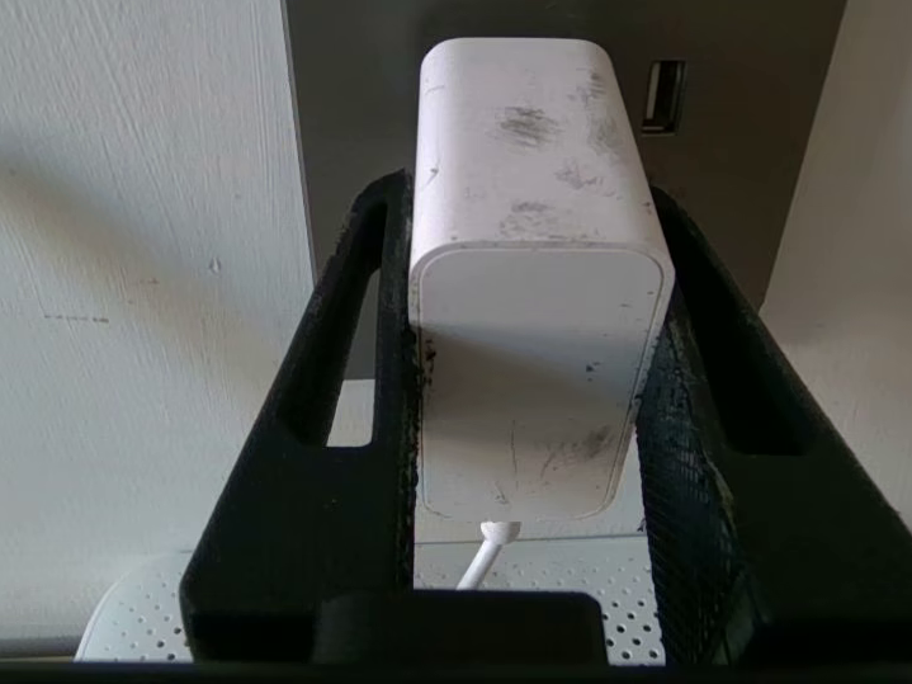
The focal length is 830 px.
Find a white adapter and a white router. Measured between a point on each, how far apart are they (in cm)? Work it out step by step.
White adapter: pixel (535, 279), depth ≈ 9.4 cm
White router: pixel (141, 622), depth ≈ 18.9 cm
Offset across the image ≈ 11.5 cm
Depth offset = 18.9 − 9.4 = 9.5 cm
Total distance = √(offset across the image² + depth offset²) = √(11.5² + 9.5²) = 14.9 cm
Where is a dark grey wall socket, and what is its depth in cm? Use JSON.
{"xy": [736, 48], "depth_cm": 13.0}
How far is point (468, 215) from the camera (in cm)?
9.4
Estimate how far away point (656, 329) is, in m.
0.097
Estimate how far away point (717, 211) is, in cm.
14.6
